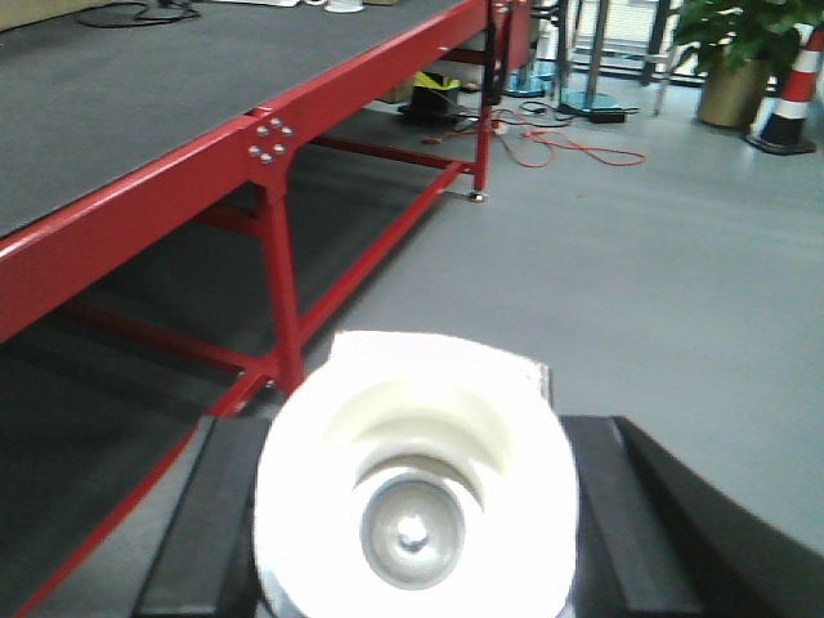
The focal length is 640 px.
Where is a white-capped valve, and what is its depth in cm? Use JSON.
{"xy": [415, 489], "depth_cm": 11.5}
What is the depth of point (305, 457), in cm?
10.7
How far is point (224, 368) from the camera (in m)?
1.672
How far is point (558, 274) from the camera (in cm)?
215.2
